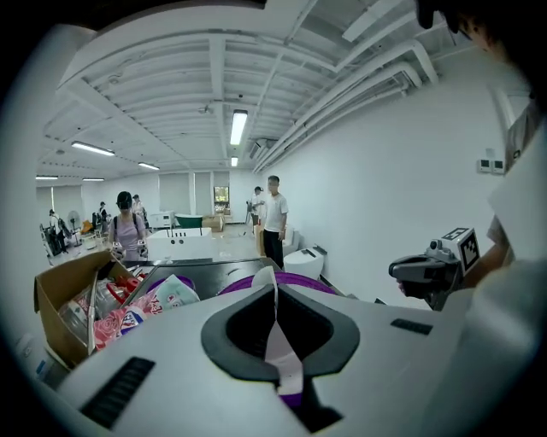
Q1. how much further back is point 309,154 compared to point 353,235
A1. 0.7 m

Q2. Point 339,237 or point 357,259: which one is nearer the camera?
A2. Point 357,259

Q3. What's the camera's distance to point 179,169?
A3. 3.9 m

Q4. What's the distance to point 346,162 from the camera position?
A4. 1.5 m

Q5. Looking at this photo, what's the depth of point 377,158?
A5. 1.1 m

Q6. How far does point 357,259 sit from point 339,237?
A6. 0.4 m

